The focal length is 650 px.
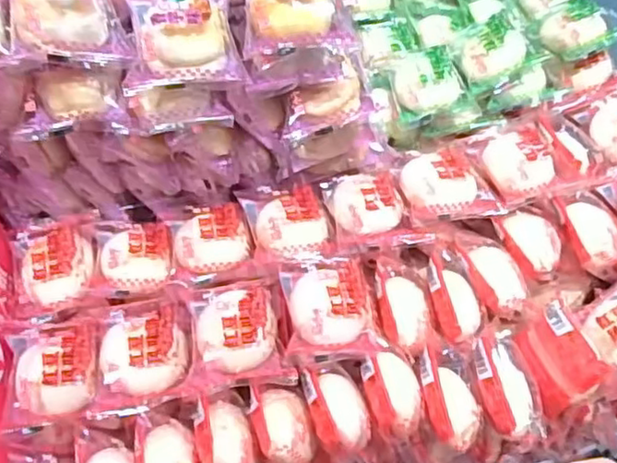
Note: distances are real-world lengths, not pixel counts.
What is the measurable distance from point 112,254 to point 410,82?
285mm

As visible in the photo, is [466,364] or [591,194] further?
[591,194]

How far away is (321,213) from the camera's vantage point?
0.509 metres

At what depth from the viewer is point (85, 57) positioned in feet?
1.344

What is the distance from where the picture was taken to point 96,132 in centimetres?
45.1

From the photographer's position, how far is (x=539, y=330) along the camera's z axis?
478 mm

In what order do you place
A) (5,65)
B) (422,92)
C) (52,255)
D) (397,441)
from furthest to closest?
(422,92)
(52,255)
(397,441)
(5,65)

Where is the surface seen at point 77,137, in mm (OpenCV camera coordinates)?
(-159, -64, 450)

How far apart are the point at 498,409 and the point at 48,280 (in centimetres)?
33.8

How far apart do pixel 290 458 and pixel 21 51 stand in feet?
1.018

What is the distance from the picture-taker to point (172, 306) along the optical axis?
48.1 centimetres

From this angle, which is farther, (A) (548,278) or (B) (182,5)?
(A) (548,278)

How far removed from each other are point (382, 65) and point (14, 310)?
1.262 feet

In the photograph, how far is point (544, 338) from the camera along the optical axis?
0.471 metres

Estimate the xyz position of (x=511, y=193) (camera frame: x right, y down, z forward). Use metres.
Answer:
(0.161, -0.030, 0.512)

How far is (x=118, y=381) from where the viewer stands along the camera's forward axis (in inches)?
17.53

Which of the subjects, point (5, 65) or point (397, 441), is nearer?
point (5, 65)

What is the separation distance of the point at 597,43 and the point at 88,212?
0.462 meters

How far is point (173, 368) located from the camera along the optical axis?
1.487 ft

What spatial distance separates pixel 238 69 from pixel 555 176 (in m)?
0.289

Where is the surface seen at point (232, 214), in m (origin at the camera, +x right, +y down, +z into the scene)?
(-0.060, -0.013, 0.517)

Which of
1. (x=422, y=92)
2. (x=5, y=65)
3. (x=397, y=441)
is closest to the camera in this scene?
(x=5, y=65)

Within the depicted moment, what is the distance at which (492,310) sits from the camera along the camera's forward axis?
1.604ft
